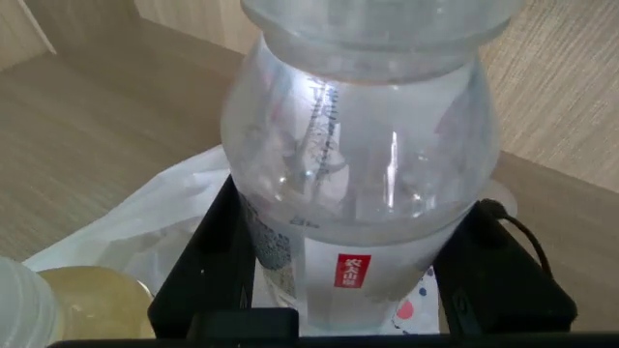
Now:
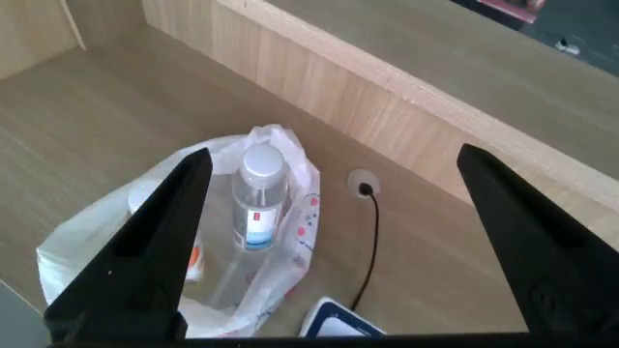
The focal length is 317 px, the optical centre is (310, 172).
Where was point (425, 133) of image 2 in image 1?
out of view
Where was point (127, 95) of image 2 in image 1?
[103, 102]
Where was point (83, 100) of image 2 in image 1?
[39, 115]
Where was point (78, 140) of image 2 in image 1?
[18, 175]
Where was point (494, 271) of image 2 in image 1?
out of view
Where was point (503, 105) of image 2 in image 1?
out of view
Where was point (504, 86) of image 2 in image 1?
out of view
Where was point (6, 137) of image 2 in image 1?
out of view
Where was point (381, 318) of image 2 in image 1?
out of view
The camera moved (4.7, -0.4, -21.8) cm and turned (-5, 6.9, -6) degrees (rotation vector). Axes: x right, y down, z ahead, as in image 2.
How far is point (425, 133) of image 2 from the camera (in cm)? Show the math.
In image 1: out of view, so can't triangulate
Depth: about 48.9 cm
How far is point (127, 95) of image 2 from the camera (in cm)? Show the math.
In image 1: (103, 102)
Lens distortion: small
With the camera's turn undone = (103, 102) rotated by (5, -6.9, 6) degrees = (48, 38)
Parallax in x = 48 - 127 = -79 px
Pixels from centre = 48 - 310 = -262 px
Depth = (focal length * move right - pixels from centre * move ahead) / parallax = (317 * 4.7 - (-262) * (-21.8)) / (-79) = (1489.9 - 5711.6) / (-79) = -4221.7 / (-79) = 53.4 cm
